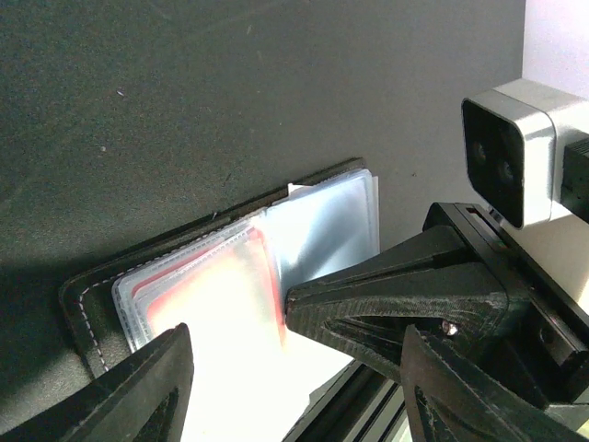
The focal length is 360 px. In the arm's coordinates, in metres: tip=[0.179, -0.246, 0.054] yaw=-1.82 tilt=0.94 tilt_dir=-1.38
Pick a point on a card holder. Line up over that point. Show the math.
Card holder: pixel (86, 295)
Where the gripper would land: (206, 315)
Error right in the picture: about -0.034 m
Error up in the picture: about 0.014 m
Picture right, in the arm's axes = (cos(yaw), sin(yaw)) = (cos(-1.82), sin(-1.82)) = (-0.247, -0.969)
Picture up, in the arm's axes = (-sin(yaw), cos(yaw)) = (0.969, -0.247)
Move = error right * picture right + error up * picture up = -0.034 * (-0.247, -0.969) + 0.014 * (0.969, -0.247) = (0.022, 0.029) m
Goal = tip + move = (0.179, -0.246) + (0.022, 0.029) = (0.201, -0.217) m
Distance to move = sqrt(0.022^2 + 0.029^2) = 0.036 m
Lined up to begin with (within 0.02 m)? 0.036 >= 0.02, so no
